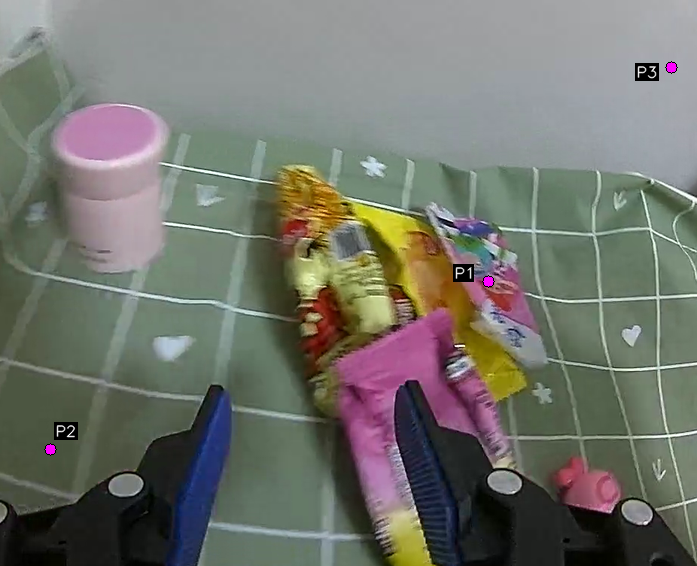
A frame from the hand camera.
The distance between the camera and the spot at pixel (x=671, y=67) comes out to 24.3 centimeters.
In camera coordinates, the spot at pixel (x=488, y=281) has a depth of 26.1 centimeters.
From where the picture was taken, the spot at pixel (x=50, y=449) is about 14.1 centimeters away.
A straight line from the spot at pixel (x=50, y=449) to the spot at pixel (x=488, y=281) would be 23.8 centimeters long.
